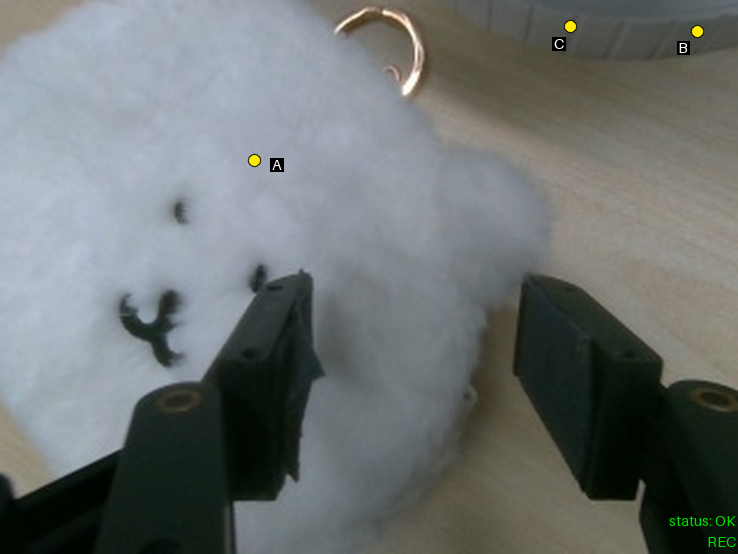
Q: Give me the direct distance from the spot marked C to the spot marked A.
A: 8.4 cm
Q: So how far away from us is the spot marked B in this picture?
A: 11.1 cm
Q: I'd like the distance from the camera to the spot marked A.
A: 13.4 cm
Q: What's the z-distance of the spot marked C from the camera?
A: 11.5 cm
